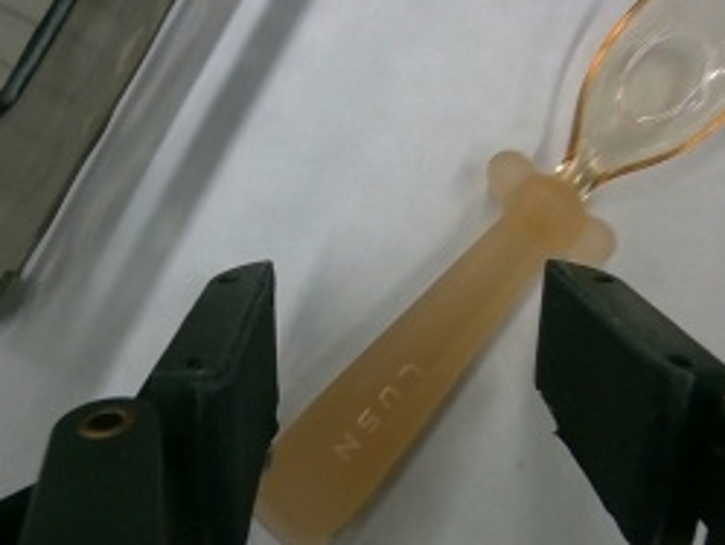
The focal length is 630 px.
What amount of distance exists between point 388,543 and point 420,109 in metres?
0.084

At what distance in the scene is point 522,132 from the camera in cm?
12.6

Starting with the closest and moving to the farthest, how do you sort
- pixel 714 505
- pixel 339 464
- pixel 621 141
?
pixel 714 505 → pixel 339 464 → pixel 621 141

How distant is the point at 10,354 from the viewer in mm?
122

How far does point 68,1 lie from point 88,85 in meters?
0.019

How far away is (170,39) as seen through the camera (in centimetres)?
12.9

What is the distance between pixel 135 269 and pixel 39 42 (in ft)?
0.148

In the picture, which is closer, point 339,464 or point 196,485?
point 196,485

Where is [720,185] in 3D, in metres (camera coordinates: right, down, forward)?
(0.071, -0.017, 0.125)

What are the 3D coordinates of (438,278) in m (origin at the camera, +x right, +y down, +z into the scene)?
(0.014, 0.001, 0.117)

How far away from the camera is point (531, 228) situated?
0.118 meters

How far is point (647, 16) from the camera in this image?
0.129 meters

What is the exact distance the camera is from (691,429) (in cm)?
6.8

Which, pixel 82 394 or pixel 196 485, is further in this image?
pixel 82 394

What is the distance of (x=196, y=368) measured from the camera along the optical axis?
71 mm

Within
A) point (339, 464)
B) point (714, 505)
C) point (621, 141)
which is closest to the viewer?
point (714, 505)

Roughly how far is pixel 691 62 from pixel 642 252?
0.133 feet

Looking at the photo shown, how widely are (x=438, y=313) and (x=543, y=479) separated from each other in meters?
0.038

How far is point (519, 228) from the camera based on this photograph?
0.118 metres

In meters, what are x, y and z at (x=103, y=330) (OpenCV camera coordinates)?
(-0.051, 0.011, 0.123)

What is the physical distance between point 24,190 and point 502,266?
0.086m

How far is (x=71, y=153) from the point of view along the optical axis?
118 mm
